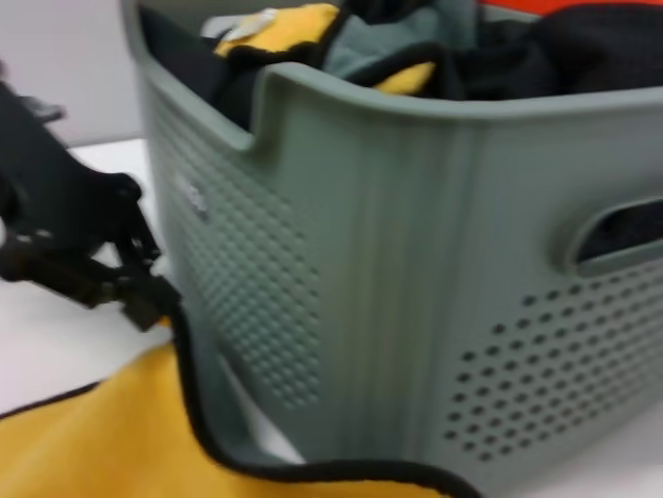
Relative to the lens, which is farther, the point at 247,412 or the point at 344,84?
the point at 247,412

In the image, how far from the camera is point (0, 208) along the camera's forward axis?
1.007ft

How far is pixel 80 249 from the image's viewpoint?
328mm

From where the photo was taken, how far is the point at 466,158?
0.176m

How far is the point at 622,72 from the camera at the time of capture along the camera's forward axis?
232 millimetres

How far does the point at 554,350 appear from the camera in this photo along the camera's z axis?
0.244 meters

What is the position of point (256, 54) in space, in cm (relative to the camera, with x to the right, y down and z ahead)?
(-4.3, -10.2, 32.9)

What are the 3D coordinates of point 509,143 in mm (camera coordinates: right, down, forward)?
(48, -30, 176)

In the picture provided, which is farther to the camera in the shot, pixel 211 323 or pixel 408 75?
pixel 211 323

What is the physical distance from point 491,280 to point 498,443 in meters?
0.097

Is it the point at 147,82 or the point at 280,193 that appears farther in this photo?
the point at 147,82

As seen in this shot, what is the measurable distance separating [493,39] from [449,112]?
258 millimetres

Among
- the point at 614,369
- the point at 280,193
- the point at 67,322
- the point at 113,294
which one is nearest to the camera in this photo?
the point at 280,193

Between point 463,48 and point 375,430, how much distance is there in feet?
0.921

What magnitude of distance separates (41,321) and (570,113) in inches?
14.29

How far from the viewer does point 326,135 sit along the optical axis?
19.5 centimetres

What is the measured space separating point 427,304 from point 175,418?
18.5cm

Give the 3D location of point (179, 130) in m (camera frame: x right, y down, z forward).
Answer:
(-0.081, -0.062, 0.322)

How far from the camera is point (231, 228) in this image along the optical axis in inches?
11.47

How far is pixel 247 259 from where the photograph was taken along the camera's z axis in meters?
0.286

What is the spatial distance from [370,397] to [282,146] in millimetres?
102

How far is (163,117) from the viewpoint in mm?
348

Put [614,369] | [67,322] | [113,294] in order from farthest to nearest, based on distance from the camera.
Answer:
[67,322] → [113,294] → [614,369]
